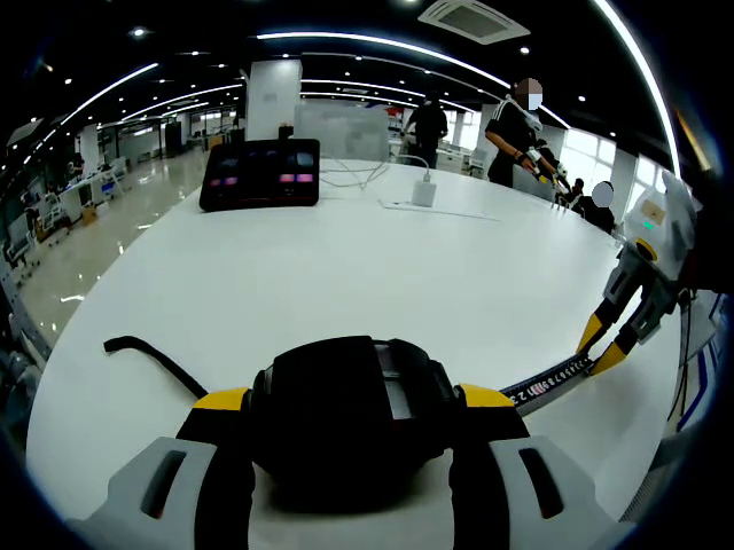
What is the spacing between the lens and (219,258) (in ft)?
0.86

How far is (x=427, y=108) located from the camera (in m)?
2.22

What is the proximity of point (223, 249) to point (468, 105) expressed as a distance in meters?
7.06

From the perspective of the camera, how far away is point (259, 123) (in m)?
3.83

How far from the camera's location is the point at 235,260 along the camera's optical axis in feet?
0.86

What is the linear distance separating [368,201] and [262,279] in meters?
0.31

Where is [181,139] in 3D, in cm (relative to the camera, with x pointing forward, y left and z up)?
(371.1, 403.6, 314.1)

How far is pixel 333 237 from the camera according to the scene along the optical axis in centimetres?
32.8

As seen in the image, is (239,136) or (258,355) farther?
(239,136)

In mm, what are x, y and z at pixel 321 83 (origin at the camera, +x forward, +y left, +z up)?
(4593, 949, 4888)

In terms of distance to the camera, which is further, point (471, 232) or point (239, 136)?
point (239, 136)

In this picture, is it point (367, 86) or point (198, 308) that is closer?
point (198, 308)

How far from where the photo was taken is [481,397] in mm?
84

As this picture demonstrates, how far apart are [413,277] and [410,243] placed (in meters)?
0.09

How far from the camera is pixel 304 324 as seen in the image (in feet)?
0.65

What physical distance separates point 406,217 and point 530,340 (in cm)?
30.2

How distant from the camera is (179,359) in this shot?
145 millimetres
